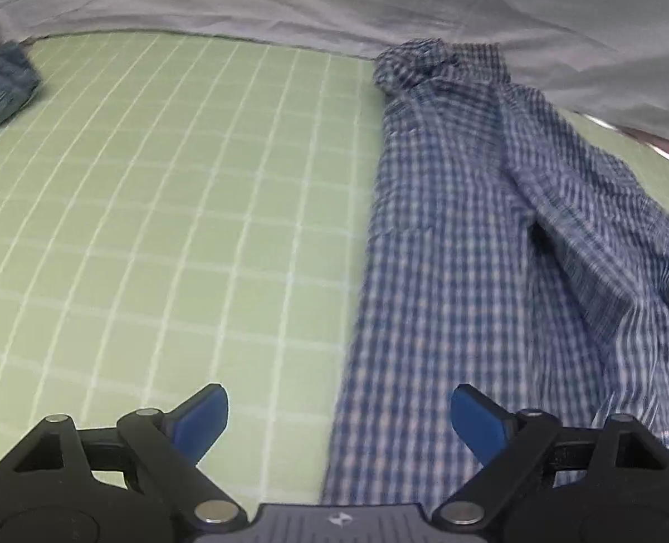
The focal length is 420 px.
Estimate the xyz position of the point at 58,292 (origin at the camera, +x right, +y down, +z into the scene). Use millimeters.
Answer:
(-193, 13, 245)

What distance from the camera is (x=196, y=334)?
248mm

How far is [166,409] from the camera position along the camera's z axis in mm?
219

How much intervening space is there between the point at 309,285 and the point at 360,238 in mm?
58

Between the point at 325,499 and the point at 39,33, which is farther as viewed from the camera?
the point at 39,33

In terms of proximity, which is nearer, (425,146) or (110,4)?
(425,146)

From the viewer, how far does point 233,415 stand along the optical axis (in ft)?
0.738

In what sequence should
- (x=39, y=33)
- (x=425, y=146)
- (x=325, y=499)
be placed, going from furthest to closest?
1. (x=39, y=33)
2. (x=425, y=146)
3. (x=325, y=499)

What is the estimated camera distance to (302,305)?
0.273 m

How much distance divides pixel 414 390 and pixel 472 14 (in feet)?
1.577

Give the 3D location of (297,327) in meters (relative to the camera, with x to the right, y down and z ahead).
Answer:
(-0.024, 0.036, 0.263)

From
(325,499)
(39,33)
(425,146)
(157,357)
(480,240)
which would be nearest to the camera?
(325,499)

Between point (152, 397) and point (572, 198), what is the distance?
35.3cm

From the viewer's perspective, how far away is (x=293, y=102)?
0.398 m

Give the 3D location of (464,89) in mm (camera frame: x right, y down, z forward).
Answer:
(130, -184, 375)

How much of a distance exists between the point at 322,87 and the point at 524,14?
30.4cm

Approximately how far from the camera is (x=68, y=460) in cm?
6.5

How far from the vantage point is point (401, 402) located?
0.767ft

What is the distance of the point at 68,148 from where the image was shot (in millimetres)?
320

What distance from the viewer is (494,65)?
477 mm

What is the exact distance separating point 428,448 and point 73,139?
0.395 meters

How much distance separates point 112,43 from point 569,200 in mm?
566

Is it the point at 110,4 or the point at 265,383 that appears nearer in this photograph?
the point at 265,383
